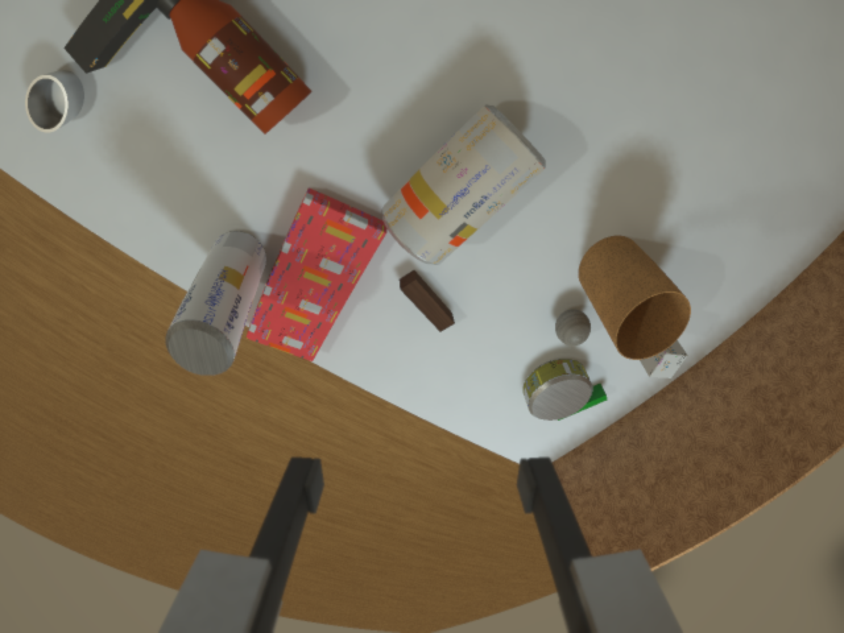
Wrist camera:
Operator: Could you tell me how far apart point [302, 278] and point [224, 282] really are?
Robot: 9 centimeters
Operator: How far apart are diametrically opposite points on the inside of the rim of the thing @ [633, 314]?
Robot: 8 centimeters
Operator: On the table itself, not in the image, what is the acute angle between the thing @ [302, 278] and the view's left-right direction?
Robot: 60°
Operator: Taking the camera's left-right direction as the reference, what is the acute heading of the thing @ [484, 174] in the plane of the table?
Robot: 46°
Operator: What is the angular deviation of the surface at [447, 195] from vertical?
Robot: 63°
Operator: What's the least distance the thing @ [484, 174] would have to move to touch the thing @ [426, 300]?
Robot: 4 centimeters
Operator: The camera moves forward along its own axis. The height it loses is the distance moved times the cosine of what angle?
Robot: 39°
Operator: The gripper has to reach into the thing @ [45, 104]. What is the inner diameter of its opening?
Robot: 5 centimeters
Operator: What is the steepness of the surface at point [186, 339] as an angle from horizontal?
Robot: 0°
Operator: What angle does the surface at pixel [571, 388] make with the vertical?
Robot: 90°
